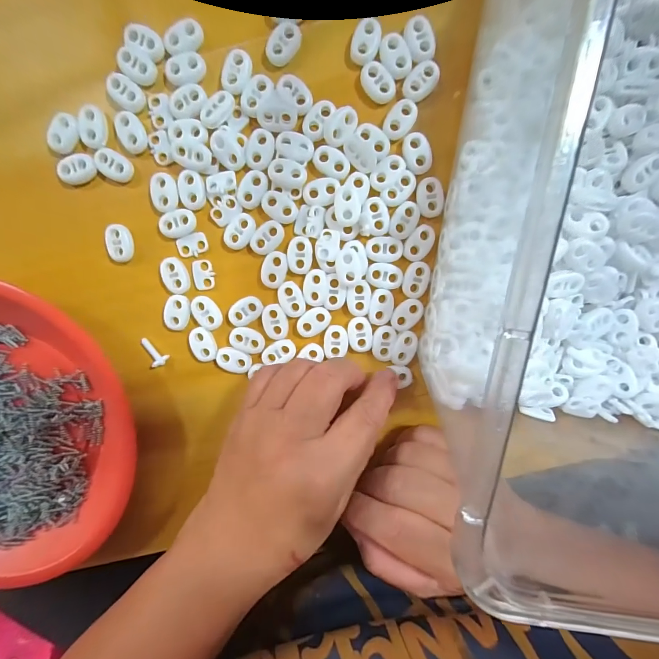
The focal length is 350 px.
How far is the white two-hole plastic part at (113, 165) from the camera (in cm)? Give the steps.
Endpoints: (94, 153), (133, 177)
Real size ≈ 2.6 cm
Size in the image = √((133 − 94)² + (177 − 153)²) = 46 px
Distance = focal length × real size / size in the image = 350 × 2.6 / 46 = 19.8 cm
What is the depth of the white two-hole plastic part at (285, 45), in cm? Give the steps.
Endpoints: (283, 22), (283, 66)
Real size ≈ 2.4 cm
Size in the image = 66 − 22 = 44 px
Distance = focal length × real size / size in the image = 350 × 2.4 / 44 = 19.1 cm
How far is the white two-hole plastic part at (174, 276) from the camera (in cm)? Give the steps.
Endpoints: (174, 257), (174, 294)
Real size ≈ 2.3 cm
Size in the image = 294 − 257 = 37 px
Distance = focal length × real size / size in the image = 350 × 2.3 / 37 = 21.8 cm
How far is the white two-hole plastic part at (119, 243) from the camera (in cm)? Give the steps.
Endpoints: (119, 224), (119, 263)
Real size ≈ 2.4 cm
Size in the image = 263 − 224 = 39 px
Distance = focal length × real size / size in the image = 350 × 2.4 / 39 = 21.5 cm
